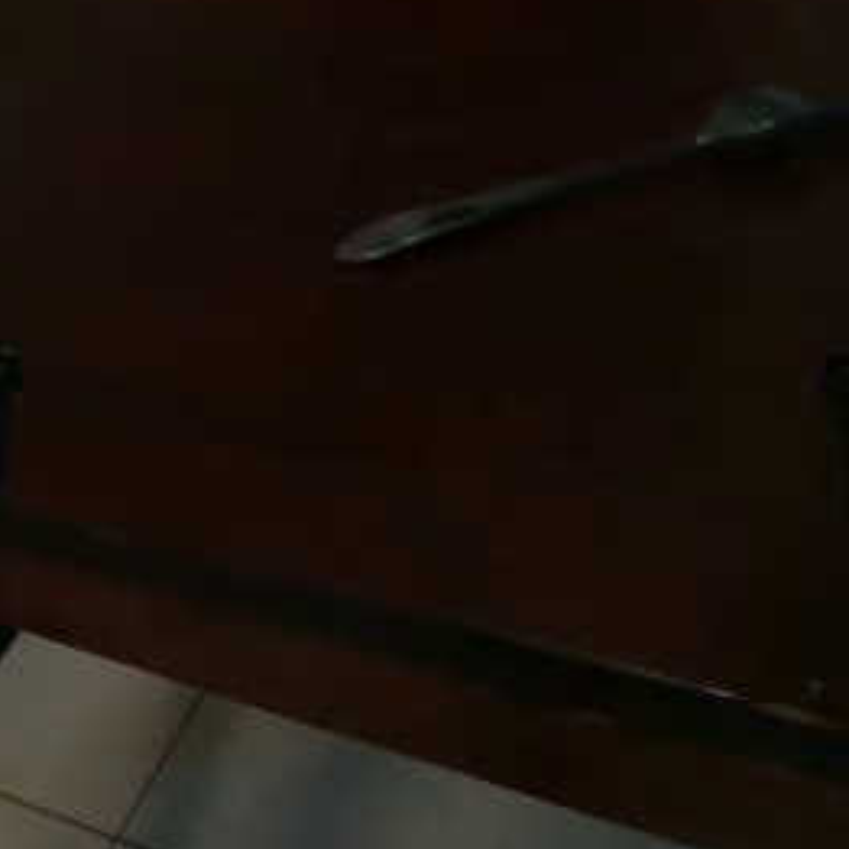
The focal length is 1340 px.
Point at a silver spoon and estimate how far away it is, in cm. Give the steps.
Location: (769, 115)
Edges: (344, 239), (817, 100)
Size in pixels = √((817 − 344)² + (239 − 100)²) = 493 px
True size ≈ 14.0 cm
Distance from the camera = focal length × true size ÷ size in pixels = 1340 × 14.0 ÷ 493 = 38.1 cm
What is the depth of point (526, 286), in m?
0.33
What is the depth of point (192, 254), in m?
0.37
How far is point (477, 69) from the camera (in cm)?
44.5
